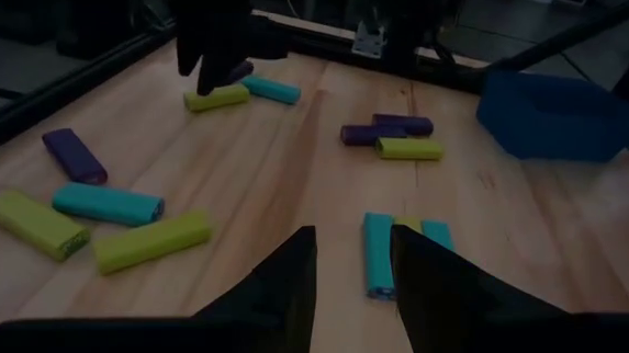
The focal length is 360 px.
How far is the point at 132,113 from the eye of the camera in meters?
0.40

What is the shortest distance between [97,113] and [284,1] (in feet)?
10.52

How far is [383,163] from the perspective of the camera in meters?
0.39

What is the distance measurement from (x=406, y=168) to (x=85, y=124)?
343 millimetres

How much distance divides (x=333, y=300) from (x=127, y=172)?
215mm

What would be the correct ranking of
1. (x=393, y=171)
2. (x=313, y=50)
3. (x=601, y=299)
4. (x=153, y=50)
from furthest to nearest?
(x=313, y=50) > (x=153, y=50) > (x=393, y=171) > (x=601, y=299)

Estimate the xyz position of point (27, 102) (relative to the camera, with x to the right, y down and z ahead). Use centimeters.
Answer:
(-28.1, -7.3, 35.1)

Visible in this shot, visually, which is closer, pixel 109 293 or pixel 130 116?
pixel 109 293

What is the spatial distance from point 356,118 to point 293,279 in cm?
40.6

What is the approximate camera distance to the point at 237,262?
10.50 inches

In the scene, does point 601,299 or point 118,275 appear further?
point 601,299

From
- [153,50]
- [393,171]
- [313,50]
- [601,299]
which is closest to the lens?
[601,299]

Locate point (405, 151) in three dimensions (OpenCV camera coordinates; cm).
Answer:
(10.3, -2.8, 39.9)

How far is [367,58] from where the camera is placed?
1.938ft

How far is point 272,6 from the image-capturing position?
3.31 m

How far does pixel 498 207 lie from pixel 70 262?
1.253 feet

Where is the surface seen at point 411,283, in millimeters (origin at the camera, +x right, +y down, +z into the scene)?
(24, 26, 86)

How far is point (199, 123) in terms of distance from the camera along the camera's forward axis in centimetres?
39.9

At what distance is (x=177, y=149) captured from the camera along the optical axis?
35.8 centimetres

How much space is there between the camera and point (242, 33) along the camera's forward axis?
0.30 m

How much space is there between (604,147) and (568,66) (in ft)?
12.57

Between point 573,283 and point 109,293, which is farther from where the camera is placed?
point 573,283

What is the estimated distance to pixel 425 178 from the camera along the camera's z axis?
386mm
